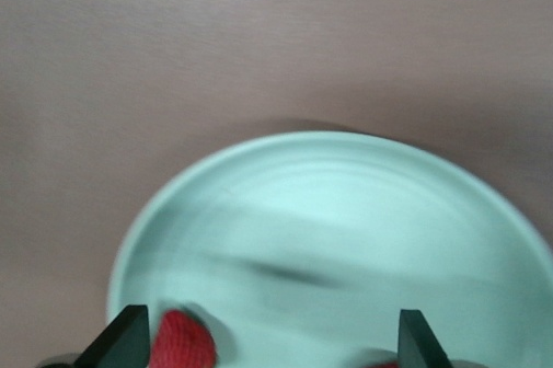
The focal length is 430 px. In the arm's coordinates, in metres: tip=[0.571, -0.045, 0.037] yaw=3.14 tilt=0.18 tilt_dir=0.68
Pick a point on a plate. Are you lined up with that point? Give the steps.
Plate: pixel (364, 211)
Where the gripper would land: (290, 288)
Gap right in the image ≈ 0.034 m
Gap up in the image ≈ 0.039 m
Image right, in the arm's axes = (cos(yaw), sin(yaw)) = (cos(3.14), sin(3.14)) = (-1.000, 0.002)
Image up, in the arm's axes = (-sin(yaw), cos(yaw)) = (-0.002, -1.000)
Move = gap right × image right + gap up × image up = 0.034 × (-1.000, 0.002) + 0.039 × (-0.002, -1.000) = (-0.034, -0.039) m
New position = tip + move = (0.571, -0.045) + (-0.034, -0.039) = (0.537, -0.084) m
Length of the move = √((-0.034)² + (-0.039)²) = 0.052 m
Lined up (within 0.02 m)? 0.052 ≥ 0.02, so no
